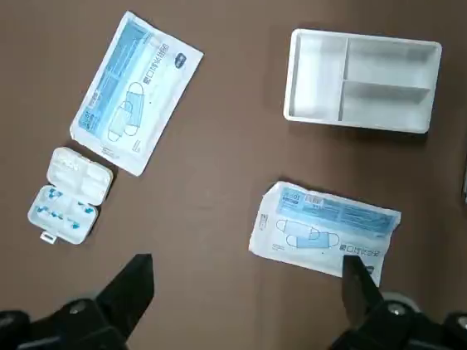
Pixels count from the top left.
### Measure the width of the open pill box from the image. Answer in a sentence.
The open pill box is approximately 11.2 cm in width.

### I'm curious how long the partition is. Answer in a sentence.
From one end to the other, the partition is roughly 23.8 cm.

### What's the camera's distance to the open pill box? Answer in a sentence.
The distance from the camera to the open pill box is 59.0 cm.

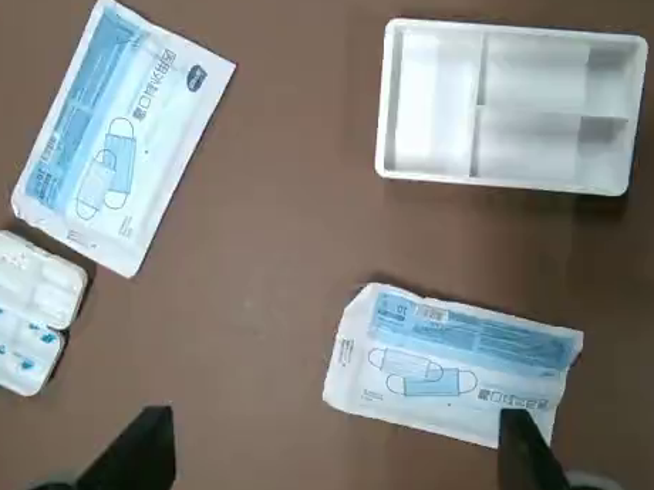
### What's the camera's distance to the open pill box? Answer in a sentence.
The distance from the camera to the open pill box is 58.7 cm.

